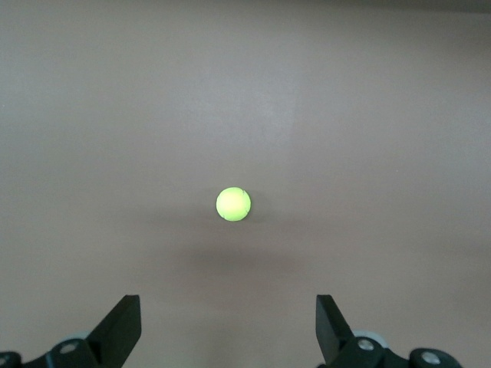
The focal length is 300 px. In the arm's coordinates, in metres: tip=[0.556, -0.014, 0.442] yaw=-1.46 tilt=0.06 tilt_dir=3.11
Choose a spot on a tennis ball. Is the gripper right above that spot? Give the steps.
Tennis ball: at (232, 201)
Spot straight below the gripper: (244, 186)
Gap right in the picture: about -0.021 m
Gap up in the picture: about -0.019 m
Picture right, in the arm's axes = (cos(yaw), sin(yaw)) = (cos(-1.46), sin(-1.46)) = (0.111, -0.994)
Picture up, in the arm's axes = (-sin(yaw), cos(yaw)) = (0.994, 0.111)
Move = gap right * picture right + gap up * picture up = -0.021 * (0.111, -0.994) + (-0.019) * (0.994, 0.111) = (-0.021, 0.019) m
Goal = tip + move = (0.556, -0.014) + (-0.021, 0.019) = (0.535, 0.005) m
Distance to move = sqrt((-0.021)^2 + 0.019^2) = 0.028 m
Lined up (within 0.02 m)? 0.028 >= 0.02, so no
